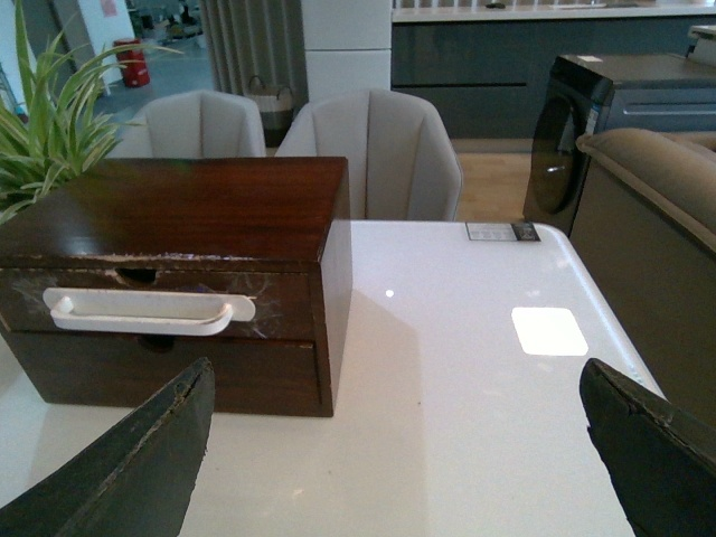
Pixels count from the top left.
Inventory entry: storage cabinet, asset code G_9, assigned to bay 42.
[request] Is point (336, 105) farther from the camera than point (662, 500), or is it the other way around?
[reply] Point (336, 105).
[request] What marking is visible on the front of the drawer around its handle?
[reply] There are pale, whitish scuffs or smears on the dark surface near the ends of the handle.
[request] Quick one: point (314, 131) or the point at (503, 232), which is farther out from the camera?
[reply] Point (314, 131).
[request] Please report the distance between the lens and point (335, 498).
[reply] About 0.432 m.
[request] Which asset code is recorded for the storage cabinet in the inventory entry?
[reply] G_9
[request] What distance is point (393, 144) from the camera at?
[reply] About 1.183 m.
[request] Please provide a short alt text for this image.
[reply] A dark wooden box with a drawer and a white handle rests on a glossy white table in an indoor space.
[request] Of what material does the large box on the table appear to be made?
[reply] Dark, polished wood
